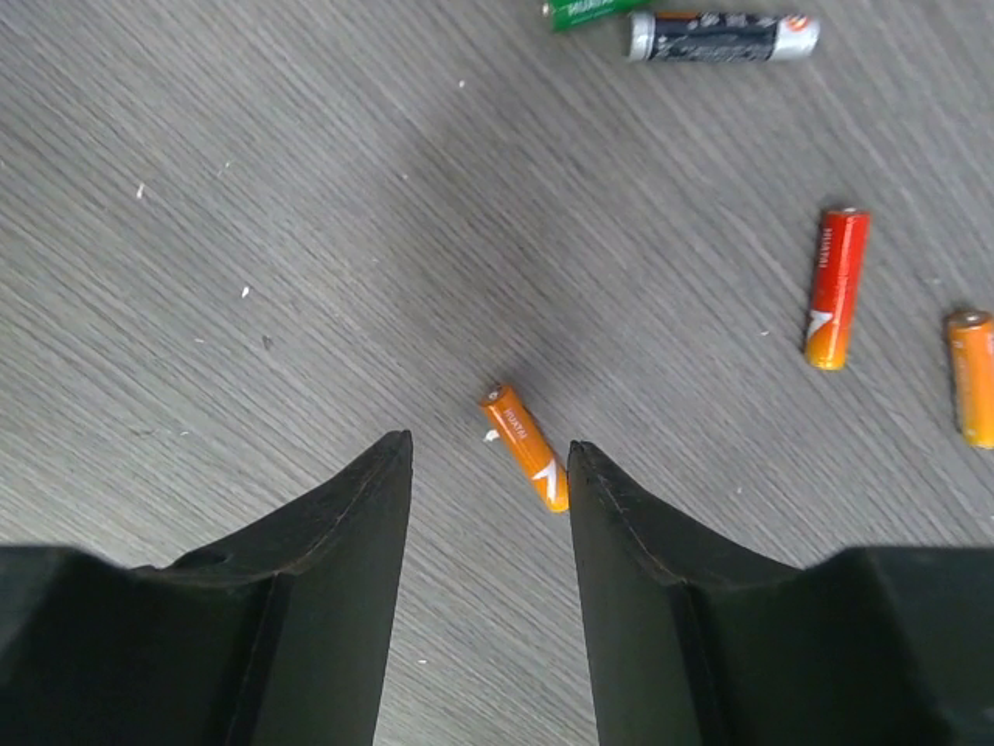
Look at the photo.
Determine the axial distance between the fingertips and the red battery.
37 millimetres

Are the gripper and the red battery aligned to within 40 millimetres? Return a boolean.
false

